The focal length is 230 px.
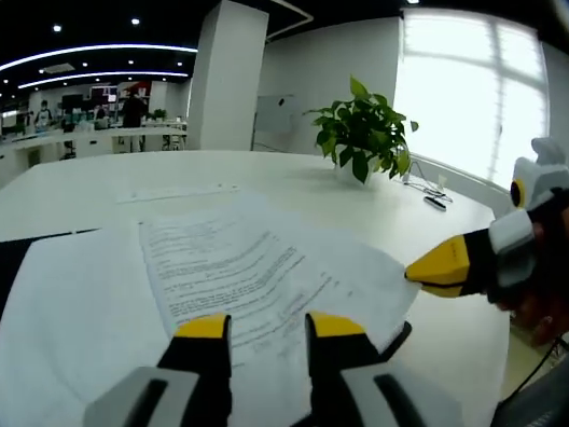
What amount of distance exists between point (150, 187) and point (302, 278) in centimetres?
39.9

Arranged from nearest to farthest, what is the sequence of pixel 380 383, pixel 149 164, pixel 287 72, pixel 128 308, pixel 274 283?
1. pixel 380 383
2. pixel 128 308
3. pixel 274 283
4. pixel 149 164
5. pixel 287 72

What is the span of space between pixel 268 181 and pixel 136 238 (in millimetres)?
418

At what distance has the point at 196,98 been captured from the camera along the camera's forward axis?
246.7 cm

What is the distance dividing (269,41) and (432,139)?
344.8 cm

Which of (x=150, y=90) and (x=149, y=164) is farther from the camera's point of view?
(x=150, y=90)

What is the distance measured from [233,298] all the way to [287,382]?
90mm

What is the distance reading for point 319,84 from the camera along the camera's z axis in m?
2.76

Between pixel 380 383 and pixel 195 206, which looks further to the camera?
pixel 195 206

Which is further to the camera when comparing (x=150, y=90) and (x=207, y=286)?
(x=150, y=90)

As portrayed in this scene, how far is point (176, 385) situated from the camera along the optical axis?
0.05 metres

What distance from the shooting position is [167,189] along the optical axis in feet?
1.44

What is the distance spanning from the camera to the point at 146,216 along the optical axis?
1.029ft

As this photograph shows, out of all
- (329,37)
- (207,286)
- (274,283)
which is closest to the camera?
(207,286)

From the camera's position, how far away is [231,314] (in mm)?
167

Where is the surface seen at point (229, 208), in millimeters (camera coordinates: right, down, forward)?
(-97, -9, 391)

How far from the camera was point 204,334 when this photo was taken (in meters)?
0.08

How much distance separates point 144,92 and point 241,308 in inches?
279.66

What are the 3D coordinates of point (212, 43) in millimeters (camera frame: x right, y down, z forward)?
(-821, -2045, 2063)

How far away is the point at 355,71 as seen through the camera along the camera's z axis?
2.33 m

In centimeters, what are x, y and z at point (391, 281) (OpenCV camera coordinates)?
(8.2, 5.2, 15.4)

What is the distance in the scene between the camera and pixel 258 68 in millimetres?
2540

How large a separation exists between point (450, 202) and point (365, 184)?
526 mm
